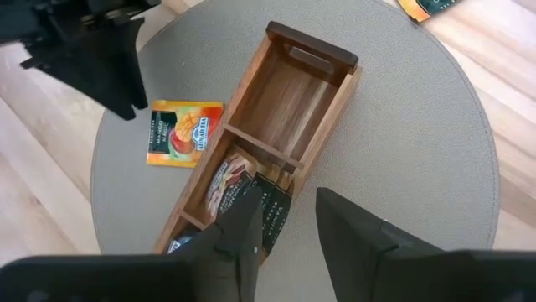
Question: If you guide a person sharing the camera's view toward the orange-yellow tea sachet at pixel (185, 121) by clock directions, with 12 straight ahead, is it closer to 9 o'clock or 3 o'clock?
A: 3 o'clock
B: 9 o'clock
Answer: B: 9 o'clock

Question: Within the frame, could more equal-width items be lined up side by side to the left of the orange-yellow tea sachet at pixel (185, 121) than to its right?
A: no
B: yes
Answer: A: no

